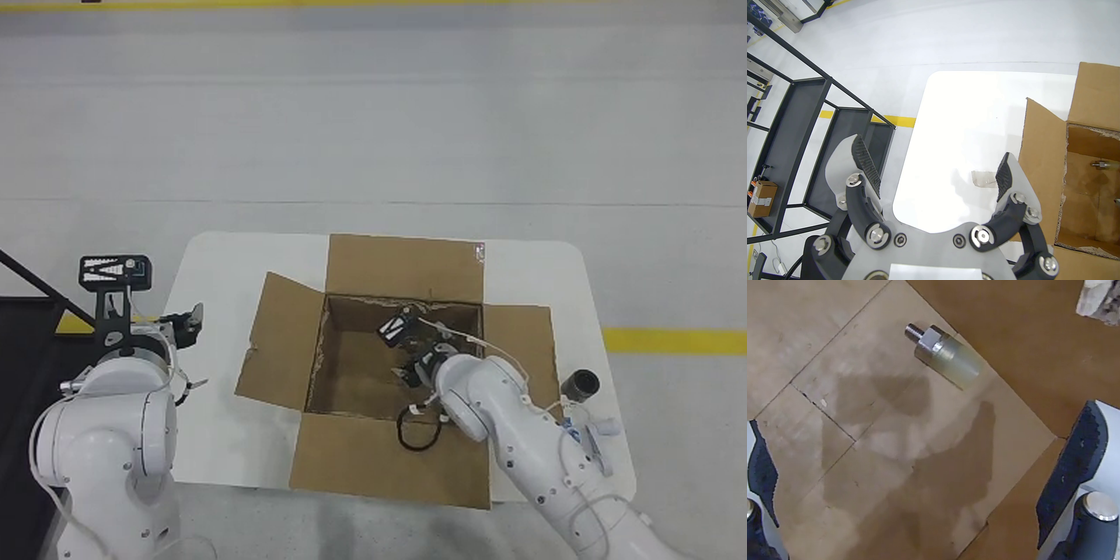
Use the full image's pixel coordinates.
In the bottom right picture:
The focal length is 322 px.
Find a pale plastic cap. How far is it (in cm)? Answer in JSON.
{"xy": [943, 356], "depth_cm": 21.5}
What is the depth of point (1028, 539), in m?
0.20
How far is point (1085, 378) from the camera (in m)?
0.16
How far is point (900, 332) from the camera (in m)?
0.23
